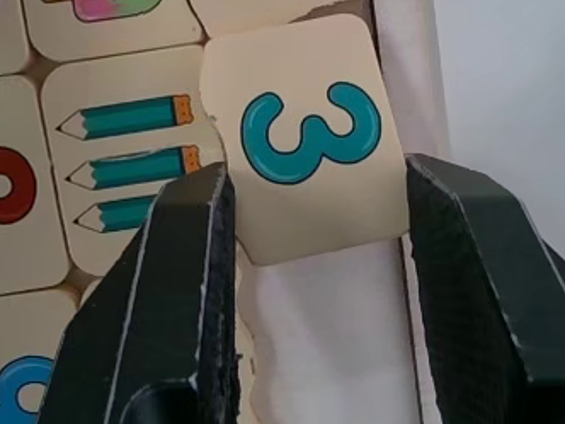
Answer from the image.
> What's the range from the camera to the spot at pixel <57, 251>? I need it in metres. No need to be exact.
It's about 0.11 m away.
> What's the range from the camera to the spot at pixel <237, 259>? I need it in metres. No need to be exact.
It's about 0.11 m away.
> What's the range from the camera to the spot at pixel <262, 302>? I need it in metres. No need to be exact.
It's about 0.12 m away.
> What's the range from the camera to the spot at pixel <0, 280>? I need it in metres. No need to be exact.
It's about 0.11 m away.
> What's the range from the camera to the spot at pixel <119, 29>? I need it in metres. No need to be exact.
It's about 0.11 m away.
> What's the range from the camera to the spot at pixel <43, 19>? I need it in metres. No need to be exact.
It's about 0.10 m away.
